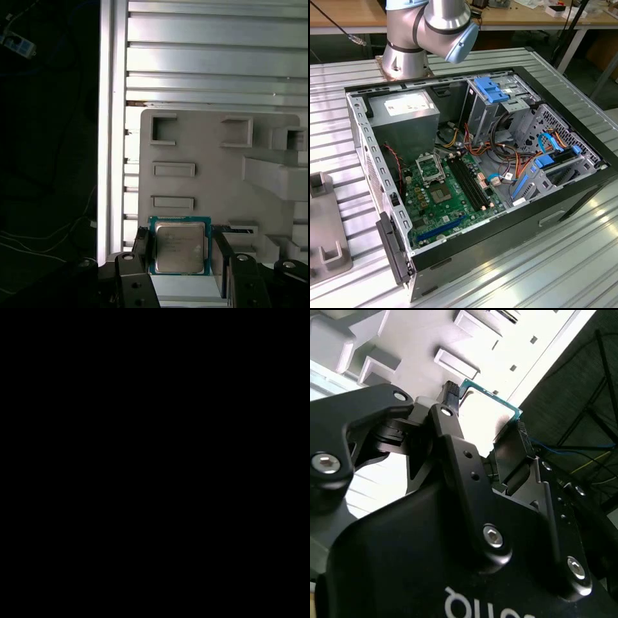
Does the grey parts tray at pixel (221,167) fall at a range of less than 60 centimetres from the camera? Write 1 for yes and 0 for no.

1

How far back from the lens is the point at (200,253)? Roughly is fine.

Looks like 15 centimetres.

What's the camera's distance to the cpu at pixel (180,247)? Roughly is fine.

15 centimetres or so.

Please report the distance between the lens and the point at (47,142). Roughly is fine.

The camera is 122 centimetres from the point at (47,142).

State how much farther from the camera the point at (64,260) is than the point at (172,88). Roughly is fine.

About 90 centimetres.

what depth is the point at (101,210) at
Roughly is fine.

I'd say 36 centimetres.

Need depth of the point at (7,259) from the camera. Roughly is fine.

128 centimetres.

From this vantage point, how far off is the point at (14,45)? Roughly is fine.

Maybe 120 centimetres.

